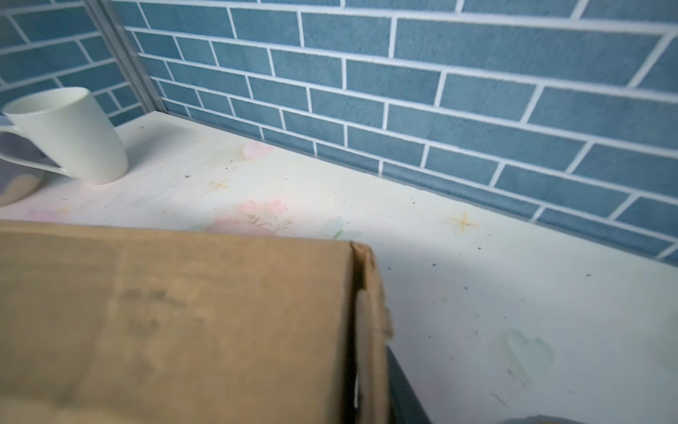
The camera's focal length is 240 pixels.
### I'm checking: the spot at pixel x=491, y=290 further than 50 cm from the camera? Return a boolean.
false

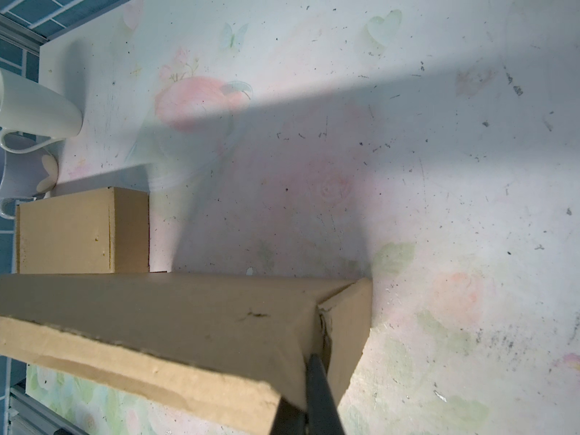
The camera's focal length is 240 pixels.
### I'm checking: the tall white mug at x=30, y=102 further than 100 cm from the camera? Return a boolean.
false

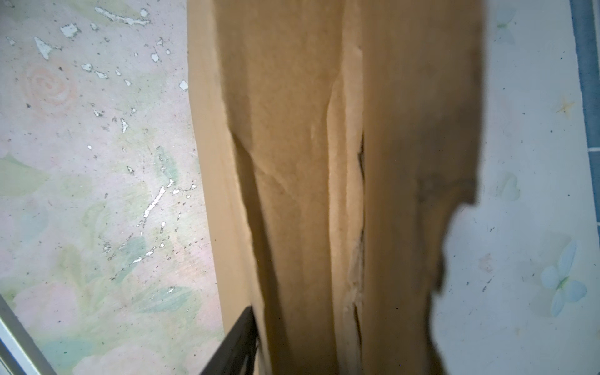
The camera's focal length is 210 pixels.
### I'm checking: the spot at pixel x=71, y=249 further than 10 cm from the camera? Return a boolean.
true

